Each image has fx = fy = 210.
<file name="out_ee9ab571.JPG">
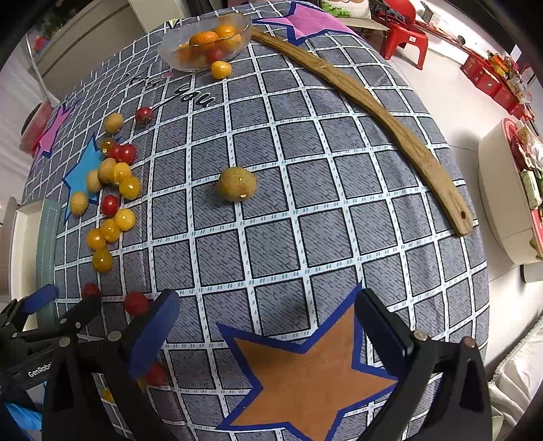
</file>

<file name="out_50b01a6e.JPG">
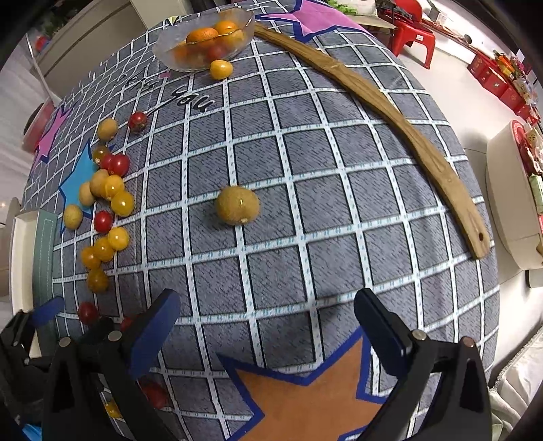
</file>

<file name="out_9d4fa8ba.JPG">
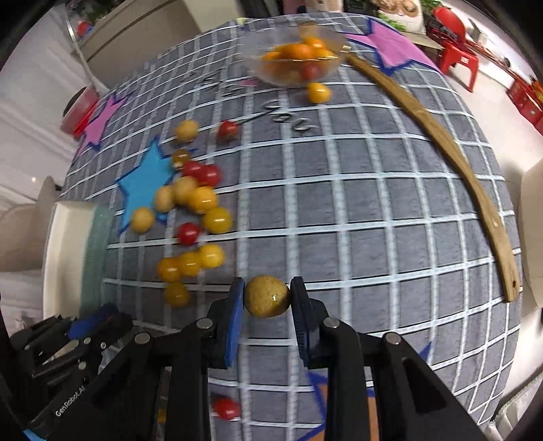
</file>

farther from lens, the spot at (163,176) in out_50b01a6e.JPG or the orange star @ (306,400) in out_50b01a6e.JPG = spot at (163,176) in out_50b01a6e.JPG
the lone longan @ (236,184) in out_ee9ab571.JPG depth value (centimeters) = 13.8
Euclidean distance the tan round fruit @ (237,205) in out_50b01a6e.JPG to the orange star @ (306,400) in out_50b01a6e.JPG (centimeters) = 14.2
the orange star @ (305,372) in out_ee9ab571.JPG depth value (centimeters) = 12.4
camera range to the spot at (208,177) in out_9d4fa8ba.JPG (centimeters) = 17.0
